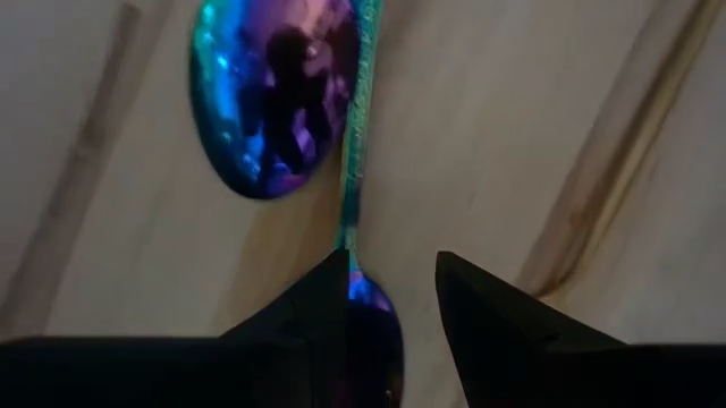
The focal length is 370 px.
To center the iridescent spoon near (374, 364) on the gripper's axis, what sideways and vertical motion is required in centimetres? Format: JSON Count right and down as positive. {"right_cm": -0.7, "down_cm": 3.5}
